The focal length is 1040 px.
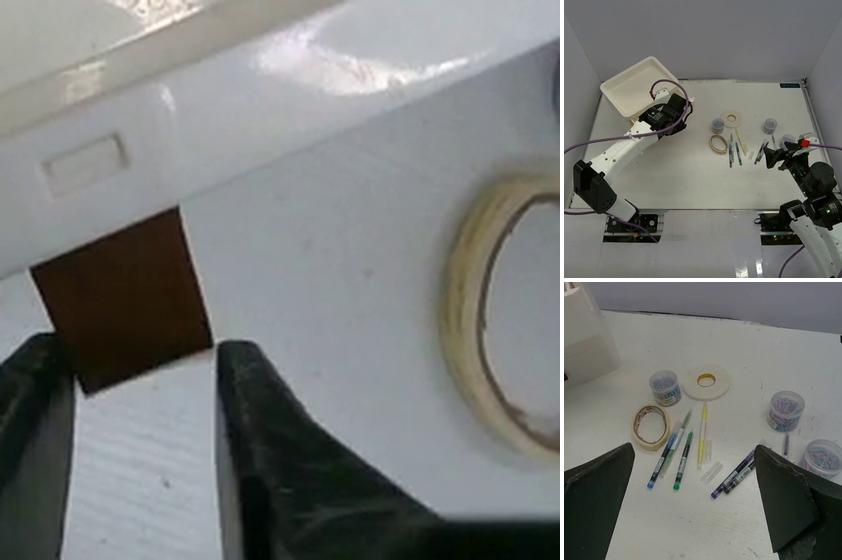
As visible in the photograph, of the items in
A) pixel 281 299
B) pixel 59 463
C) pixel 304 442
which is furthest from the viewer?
pixel 281 299

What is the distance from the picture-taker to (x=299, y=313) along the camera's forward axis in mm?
359

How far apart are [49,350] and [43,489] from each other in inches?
0.81

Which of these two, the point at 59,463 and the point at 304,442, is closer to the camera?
the point at 304,442

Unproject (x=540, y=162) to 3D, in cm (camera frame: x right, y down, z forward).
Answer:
(9.1, -4.2, 37.6)

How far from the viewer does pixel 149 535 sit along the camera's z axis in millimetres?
357

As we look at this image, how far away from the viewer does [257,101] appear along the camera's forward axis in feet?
0.37

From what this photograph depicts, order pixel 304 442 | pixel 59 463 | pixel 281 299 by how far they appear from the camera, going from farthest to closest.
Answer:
pixel 281 299
pixel 59 463
pixel 304 442

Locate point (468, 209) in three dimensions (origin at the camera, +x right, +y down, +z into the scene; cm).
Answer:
(6.5, -2.5, 37.1)

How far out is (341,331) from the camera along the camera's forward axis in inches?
14.37

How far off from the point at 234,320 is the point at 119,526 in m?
0.08

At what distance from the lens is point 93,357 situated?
13.5 centimetres

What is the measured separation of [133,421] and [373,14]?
25.3 cm

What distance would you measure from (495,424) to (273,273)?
0.09 meters

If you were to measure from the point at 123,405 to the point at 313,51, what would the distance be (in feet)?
0.82

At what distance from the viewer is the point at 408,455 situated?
14.99 inches

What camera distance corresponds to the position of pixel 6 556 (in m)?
0.10

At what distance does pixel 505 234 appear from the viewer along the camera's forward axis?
0.36 metres

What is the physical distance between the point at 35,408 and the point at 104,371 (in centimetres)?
2.7

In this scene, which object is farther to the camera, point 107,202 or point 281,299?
point 281,299

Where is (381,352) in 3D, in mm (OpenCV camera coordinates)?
(35, 25, 371)

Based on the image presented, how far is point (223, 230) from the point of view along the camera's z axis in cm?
34.7
